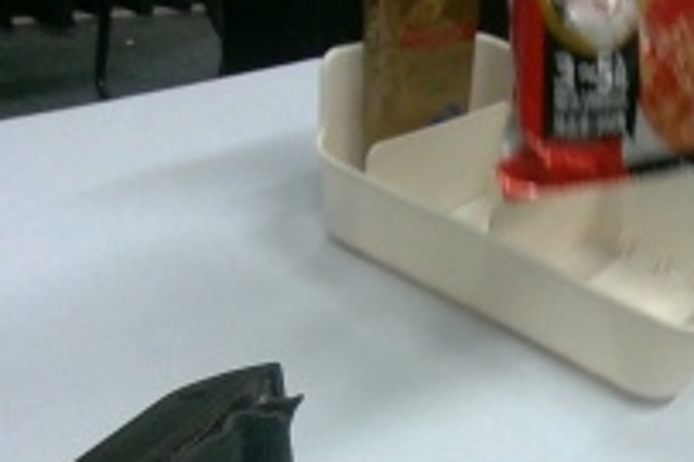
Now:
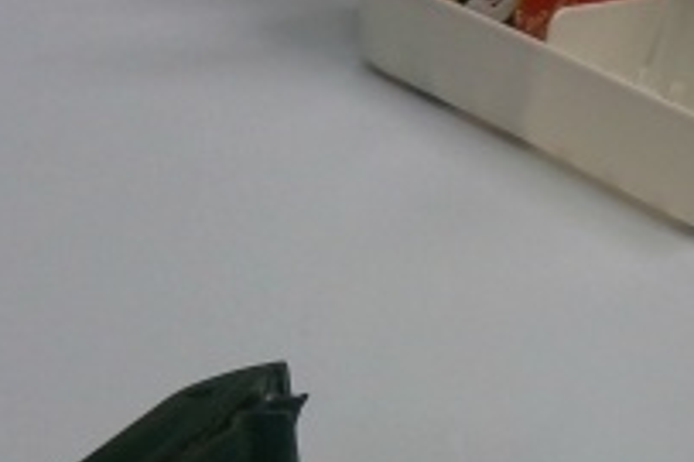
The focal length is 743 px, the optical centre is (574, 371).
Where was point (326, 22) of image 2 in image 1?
[294, 187]
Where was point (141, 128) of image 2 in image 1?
[116, 337]
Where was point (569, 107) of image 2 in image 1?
[517, 290]
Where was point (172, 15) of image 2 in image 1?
[147, 198]
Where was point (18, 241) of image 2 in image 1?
out of view
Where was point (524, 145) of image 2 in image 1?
[479, 313]
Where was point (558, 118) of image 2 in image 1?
[508, 297]
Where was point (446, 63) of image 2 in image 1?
[403, 244]
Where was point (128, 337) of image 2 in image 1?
out of view
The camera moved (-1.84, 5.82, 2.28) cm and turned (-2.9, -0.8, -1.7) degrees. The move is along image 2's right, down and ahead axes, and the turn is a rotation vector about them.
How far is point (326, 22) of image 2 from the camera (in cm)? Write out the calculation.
Same point in image 1: (294, 187)
Lens distortion: small
Without the rotation = (294, 187) rotated by (2.9, 0.8, 1.7) degrees = (308, 139)
Shift in y = 139 - 22 = 117 px
Pixels from centre = 139 - 371 = -232 px
Depth = (focal length * move down - pixels from centre * move ahead) / shift = (743 * 5.82 - (-232) * 2.28) / 117 = (4324.26 - (-528.96)) / 117 = 4853.22 / 117 = 41.5 cm
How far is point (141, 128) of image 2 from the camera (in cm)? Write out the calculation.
Same point in image 1: (116, 337)
Lens distortion: small
Without the rotation = (116, 337) rotated by (2.9, 0.8, 1.7) degrees = (130, 286)
Shift in y = 286 - 128 = 158 px
Pixels from centre = 286 - 371 = -85 px
Depth = (focal length * move down - pixels from centre * move ahead) / shift = (743 * 5.82 - (-85) * 2.28) / 158 = (4324.26 - (-193.8)) / 158 = 4518.06 / 158 = 28.6 cm
